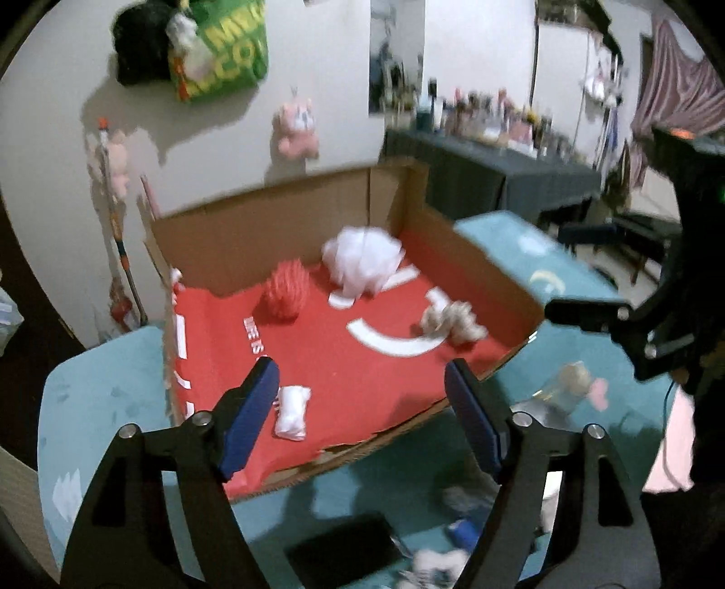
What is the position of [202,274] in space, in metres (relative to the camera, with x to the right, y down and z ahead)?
(-0.199, -0.018, 0.313)

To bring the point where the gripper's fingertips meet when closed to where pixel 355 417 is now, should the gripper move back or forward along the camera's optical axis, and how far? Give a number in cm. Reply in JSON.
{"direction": "forward", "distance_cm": 10.5}

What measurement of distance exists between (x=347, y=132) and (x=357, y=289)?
1.008 meters

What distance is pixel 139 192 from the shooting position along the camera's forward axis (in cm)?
78.0

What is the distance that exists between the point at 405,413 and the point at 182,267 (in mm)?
300

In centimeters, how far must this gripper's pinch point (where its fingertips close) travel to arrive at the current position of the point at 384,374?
15.4

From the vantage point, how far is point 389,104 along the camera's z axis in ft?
3.521

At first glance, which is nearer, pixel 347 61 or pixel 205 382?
pixel 205 382

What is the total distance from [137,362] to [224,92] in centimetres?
86.8

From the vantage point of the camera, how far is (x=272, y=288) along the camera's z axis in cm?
29.2

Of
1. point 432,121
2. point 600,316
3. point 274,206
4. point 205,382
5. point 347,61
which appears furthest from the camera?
point 432,121

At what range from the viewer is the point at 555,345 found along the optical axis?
0.298m

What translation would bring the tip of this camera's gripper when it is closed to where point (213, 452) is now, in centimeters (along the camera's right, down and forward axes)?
(-4.1, 1.2, -6.9)

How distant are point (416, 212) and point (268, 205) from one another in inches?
8.45

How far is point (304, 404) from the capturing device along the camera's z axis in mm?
232

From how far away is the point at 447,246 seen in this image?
0.366 metres

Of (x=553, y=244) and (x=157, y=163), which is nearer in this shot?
(x=553, y=244)

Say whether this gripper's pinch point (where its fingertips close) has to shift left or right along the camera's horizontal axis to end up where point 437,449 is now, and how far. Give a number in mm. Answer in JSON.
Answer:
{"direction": "right", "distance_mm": 71}

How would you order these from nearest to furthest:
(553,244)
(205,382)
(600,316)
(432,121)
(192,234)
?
1. (600,316)
2. (205,382)
3. (192,234)
4. (553,244)
5. (432,121)

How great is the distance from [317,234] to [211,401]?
0.811ft

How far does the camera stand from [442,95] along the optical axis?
1.144 meters

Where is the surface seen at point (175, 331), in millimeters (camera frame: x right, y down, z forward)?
(-187, 43, 237)

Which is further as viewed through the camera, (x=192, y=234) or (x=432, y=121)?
(x=432, y=121)

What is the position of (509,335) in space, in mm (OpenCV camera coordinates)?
(178, 56, 297)

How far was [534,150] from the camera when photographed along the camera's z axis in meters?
1.055

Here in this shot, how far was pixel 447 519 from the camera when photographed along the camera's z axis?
166 mm

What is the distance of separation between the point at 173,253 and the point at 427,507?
0.370 meters
